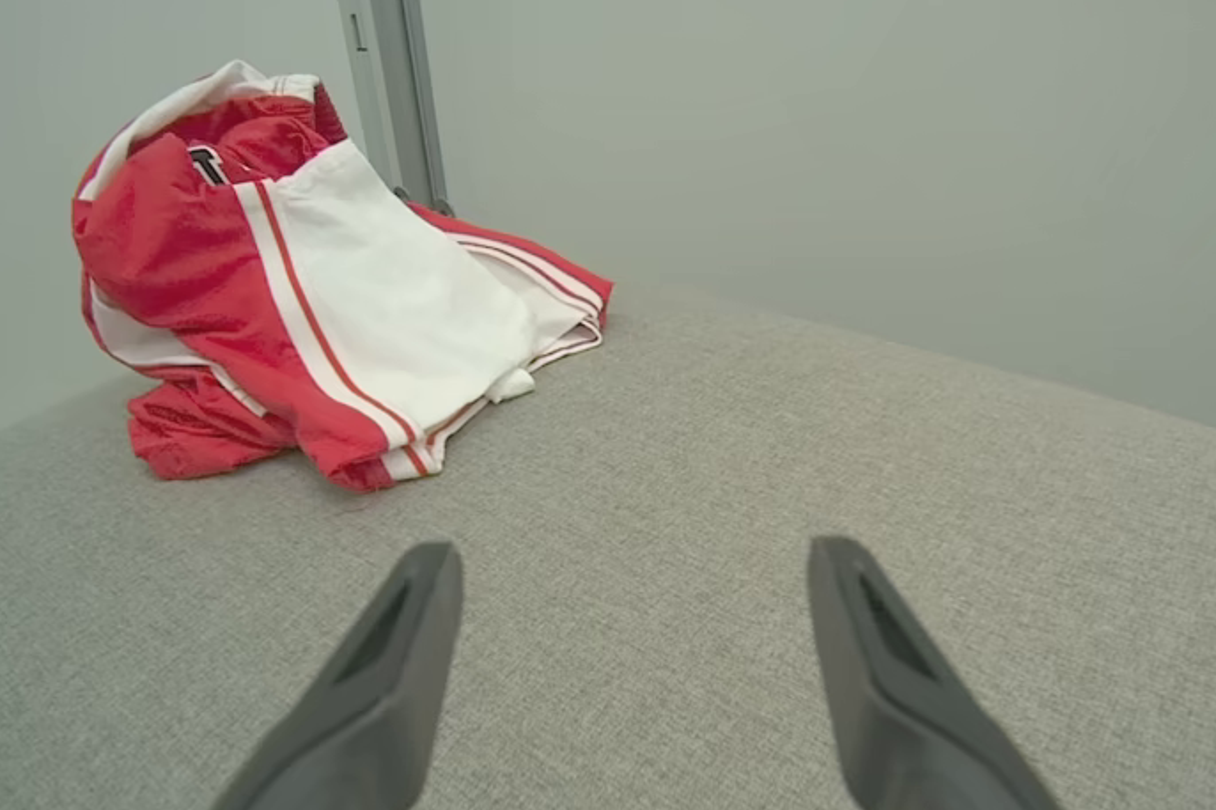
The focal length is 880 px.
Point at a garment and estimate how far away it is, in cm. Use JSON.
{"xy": [330, 314], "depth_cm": 39.2}
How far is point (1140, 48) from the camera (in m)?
0.606
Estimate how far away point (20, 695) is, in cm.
29.4
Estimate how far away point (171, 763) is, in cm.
26.6
